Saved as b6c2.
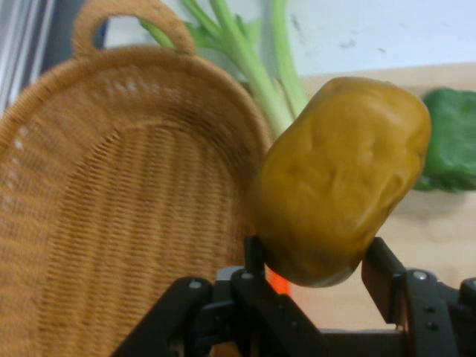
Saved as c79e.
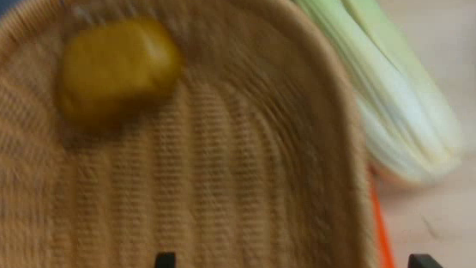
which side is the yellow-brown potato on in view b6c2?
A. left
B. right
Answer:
B
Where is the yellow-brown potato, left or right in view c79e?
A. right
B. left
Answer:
B
